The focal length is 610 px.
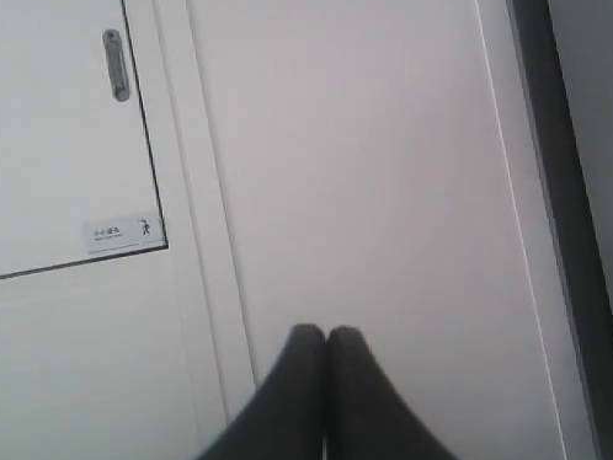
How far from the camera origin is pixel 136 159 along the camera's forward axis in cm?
95.0

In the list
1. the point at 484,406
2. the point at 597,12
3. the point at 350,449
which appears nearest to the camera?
the point at 350,449

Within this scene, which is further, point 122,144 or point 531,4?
point 122,144

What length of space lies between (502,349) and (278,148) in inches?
17.46

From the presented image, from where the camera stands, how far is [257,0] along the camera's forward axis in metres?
0.925

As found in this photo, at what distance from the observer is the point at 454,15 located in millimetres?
890

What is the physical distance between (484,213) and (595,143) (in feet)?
0.585

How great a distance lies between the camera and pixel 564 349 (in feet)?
2.856

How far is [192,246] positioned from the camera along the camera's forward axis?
0.935 m

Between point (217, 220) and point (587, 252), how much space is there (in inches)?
21.38

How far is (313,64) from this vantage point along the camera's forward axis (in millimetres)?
915

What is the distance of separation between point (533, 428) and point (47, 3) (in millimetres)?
974

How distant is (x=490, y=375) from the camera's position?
0.880m

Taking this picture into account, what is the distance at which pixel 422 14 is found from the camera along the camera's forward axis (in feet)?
2.941

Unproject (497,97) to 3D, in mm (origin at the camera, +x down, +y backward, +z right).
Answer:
(-195, -880, 281)

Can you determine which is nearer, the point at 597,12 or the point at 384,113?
the point at 597,12

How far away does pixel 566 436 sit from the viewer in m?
0.865

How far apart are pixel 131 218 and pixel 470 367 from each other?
1.833 feet

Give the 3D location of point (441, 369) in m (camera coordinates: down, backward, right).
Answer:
(0.203, -0.889, 0.196)

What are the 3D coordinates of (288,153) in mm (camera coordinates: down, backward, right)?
(-117, -918, -27)

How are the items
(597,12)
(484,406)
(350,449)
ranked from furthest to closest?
(484,406) → (597,12) → (350,449)

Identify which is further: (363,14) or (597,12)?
(363,14)

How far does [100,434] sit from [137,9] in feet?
2.146
